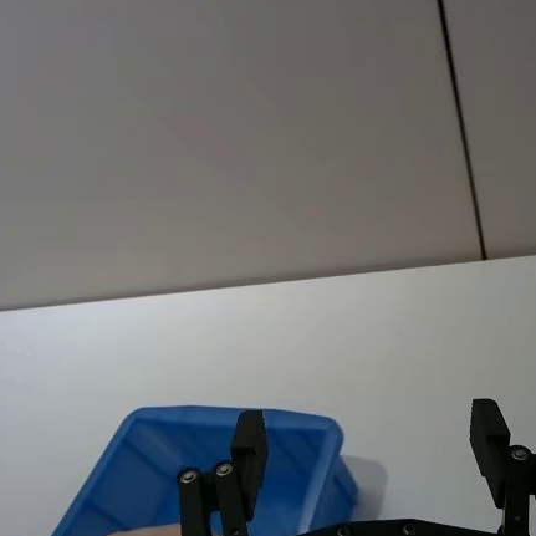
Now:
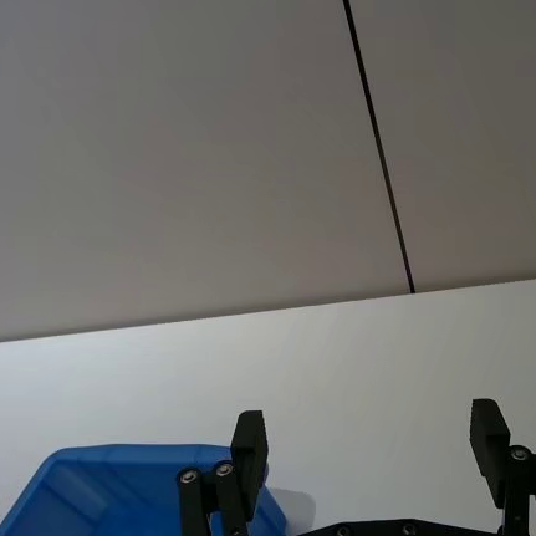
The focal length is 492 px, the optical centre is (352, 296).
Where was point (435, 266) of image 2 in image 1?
[511, 230]
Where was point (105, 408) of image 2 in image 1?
[177, 370]
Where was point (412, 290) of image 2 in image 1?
[484, 256]
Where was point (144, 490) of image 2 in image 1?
[218, 451]
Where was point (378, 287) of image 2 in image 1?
[449, 254]
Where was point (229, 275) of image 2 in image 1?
[296, 240]
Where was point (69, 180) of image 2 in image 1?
[140, 145]
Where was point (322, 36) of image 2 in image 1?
out of view
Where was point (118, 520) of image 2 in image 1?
hidden
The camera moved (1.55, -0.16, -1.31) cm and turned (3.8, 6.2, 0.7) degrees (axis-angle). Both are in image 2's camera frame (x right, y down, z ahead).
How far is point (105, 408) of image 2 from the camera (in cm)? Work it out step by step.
Same point in image 1: (177, 370)
Lens distortion: small
Corrected for the turn = (177, 370) rotated by (-3.8, -6.2, -0.7) degrees = (113, 411)
Disparity in x = 113 - 105 = 8 px, too small to triangulate
Depth by eye ~ 48.9 cm
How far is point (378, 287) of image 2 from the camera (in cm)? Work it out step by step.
Same point in image 1: (449, 254)
Lens distortion: small
Corrected for the turn = (449, 254) rotated by (-3.8, -6.2, -0.7) degrees = (394, 286)
Disparity in x = 394 - 378 = 16 px
Pixels from centre = 394 - 352 = 42 px
Depth = (focal length * move right - pixels from centre * move ahead) / disparity = (492 * 1.55 - 42 * (-1.31)) / 16 = (762.6 - (-55.02)) / 16 = 817.62 / 16 = 51.1 cm
